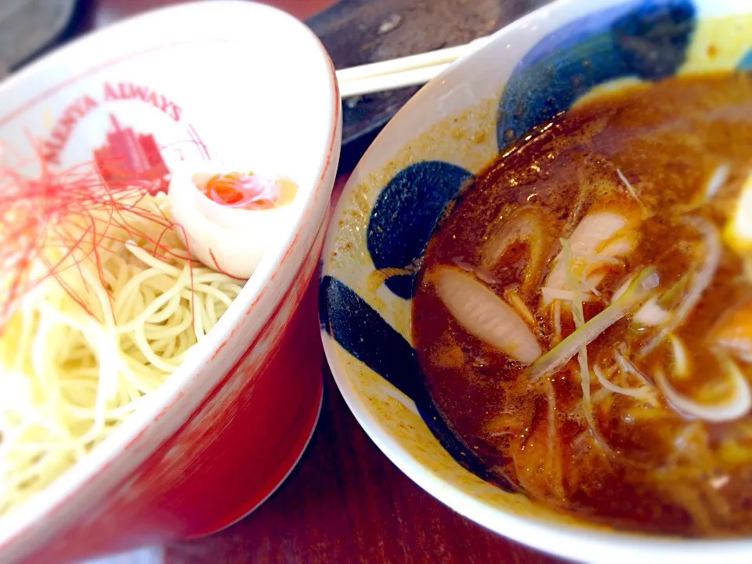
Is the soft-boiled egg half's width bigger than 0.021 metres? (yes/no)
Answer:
yes
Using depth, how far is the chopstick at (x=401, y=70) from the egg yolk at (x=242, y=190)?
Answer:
My estimate is 0.098 metres.
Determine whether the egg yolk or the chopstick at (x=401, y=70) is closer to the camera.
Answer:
The egg yolk, it seems.
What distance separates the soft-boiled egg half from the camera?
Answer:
Its depth is about 0.281 metres.
